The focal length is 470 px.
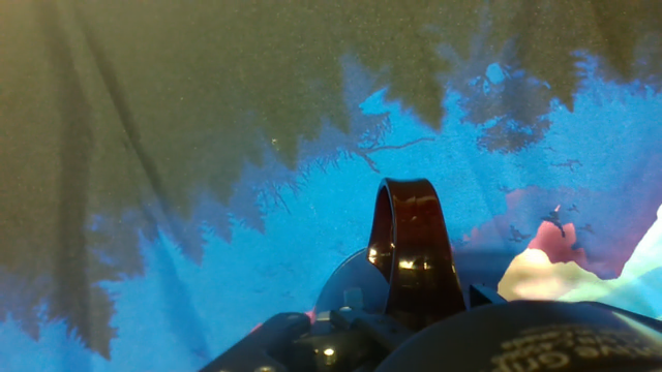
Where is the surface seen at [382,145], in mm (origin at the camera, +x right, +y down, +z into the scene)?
(32, -31, 337)

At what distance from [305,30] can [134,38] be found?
0.119m

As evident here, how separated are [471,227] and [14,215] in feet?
1.049

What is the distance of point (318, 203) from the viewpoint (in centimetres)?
33.5

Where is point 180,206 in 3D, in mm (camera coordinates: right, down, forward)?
(-110, 13, 329)

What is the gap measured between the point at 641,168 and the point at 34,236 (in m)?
0.434

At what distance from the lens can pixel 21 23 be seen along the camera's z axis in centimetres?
32.4

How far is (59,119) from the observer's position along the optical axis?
32.5cm

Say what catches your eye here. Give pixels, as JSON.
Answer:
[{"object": "dark maroon watering can", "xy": [412, 243]}]

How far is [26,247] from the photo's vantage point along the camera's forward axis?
1.064ft

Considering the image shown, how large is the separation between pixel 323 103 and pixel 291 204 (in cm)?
7.6

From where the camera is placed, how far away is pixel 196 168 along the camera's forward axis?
33.1 centimetres

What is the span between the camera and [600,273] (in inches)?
13.39

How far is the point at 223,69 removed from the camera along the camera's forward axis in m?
0.333

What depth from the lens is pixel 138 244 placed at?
326 millimetres
